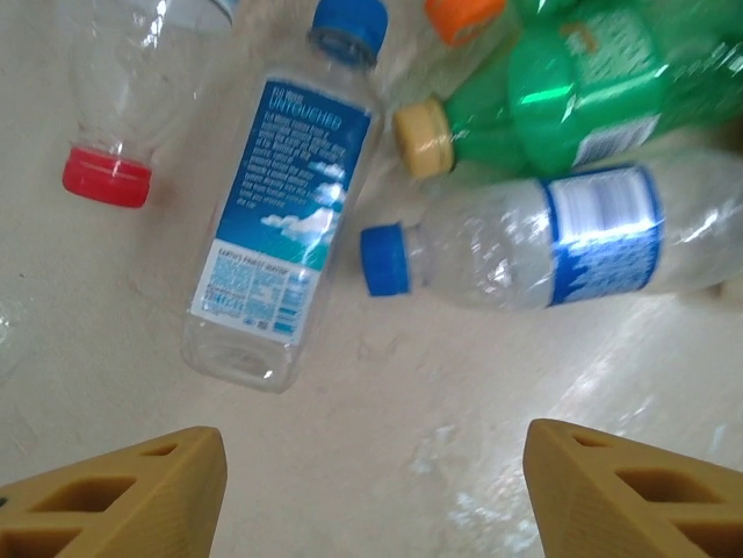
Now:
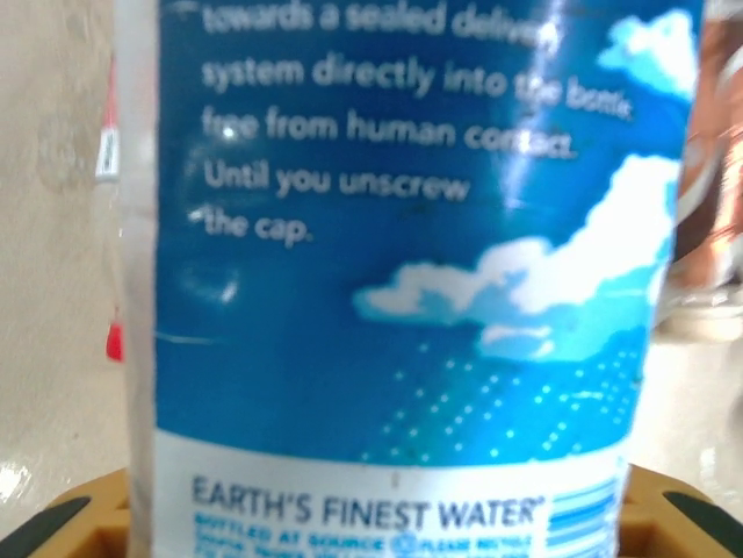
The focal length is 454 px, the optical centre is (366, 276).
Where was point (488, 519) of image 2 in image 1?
moved
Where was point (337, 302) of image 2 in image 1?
moved
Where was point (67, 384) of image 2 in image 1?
[17, 214]
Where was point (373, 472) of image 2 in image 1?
moved
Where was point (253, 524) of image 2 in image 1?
moved
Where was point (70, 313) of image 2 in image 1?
[27, 129]
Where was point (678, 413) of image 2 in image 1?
[704, 381]
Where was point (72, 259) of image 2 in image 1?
[35, 62]
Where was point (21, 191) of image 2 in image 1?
out of view
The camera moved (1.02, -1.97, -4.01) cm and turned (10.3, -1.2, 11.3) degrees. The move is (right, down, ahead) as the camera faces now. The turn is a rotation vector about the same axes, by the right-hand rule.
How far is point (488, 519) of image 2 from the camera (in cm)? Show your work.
Same point in image 1: it moved, so can't triangulate
Depth by eye ≈ 5.0 cm
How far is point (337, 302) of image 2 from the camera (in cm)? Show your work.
Same point in image 1: it moved, so can't triangulate
Depth by eye ≈ 4.9 cm
